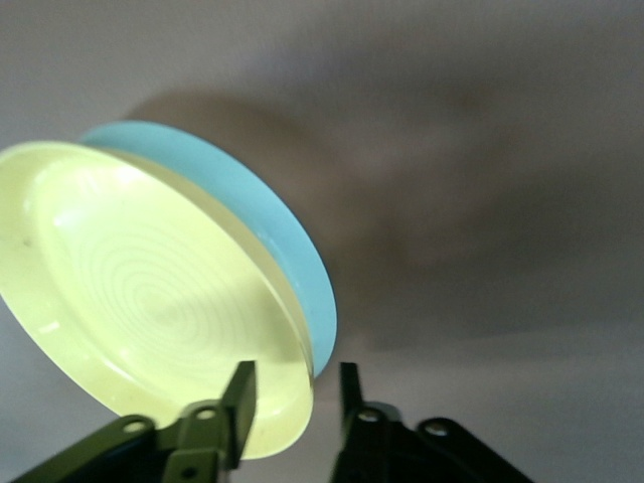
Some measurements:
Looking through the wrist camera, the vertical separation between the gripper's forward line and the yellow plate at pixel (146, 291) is 0.030 meters up.
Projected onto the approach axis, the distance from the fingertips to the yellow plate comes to 0.042 meters.
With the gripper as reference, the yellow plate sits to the left.
